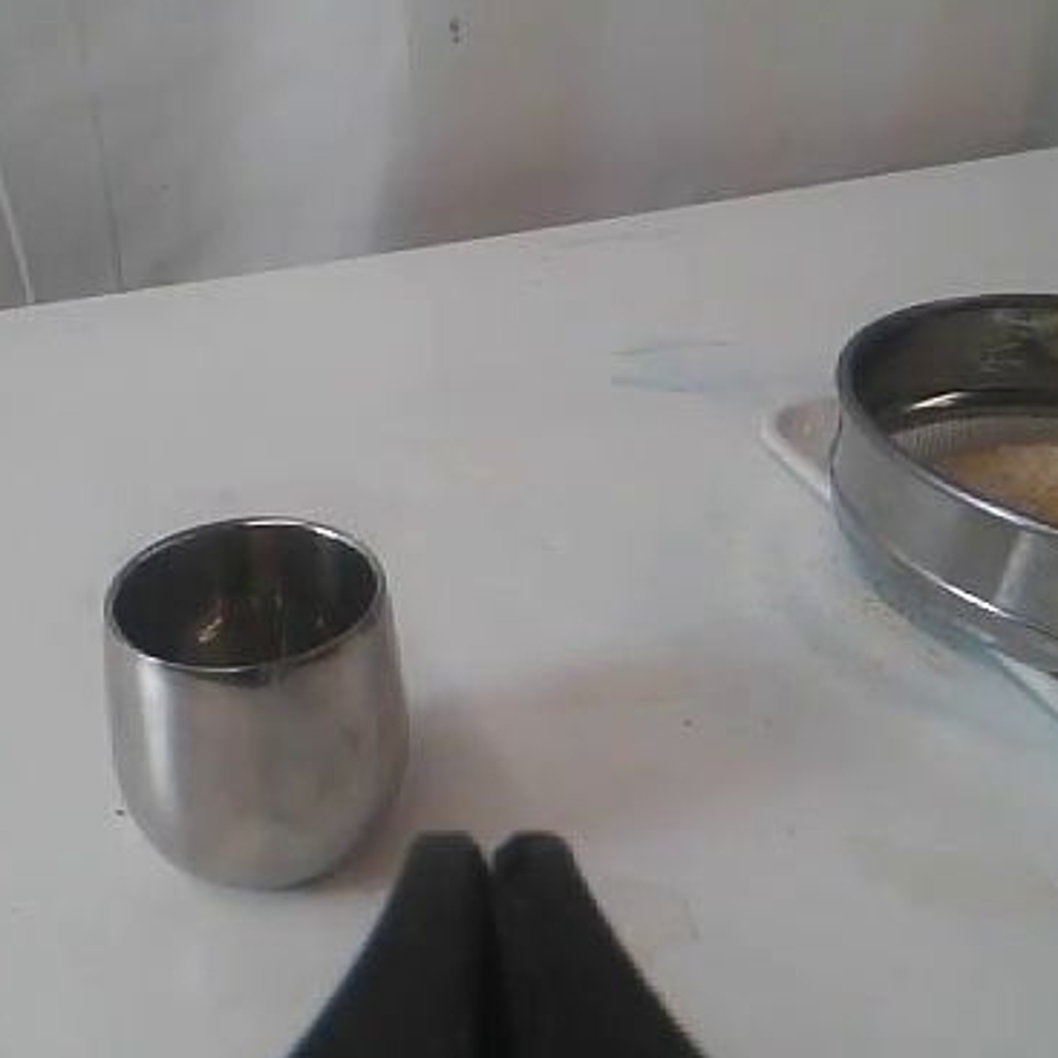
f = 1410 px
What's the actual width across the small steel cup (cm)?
about 7.0 cm
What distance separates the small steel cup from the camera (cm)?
about 31.5 cm
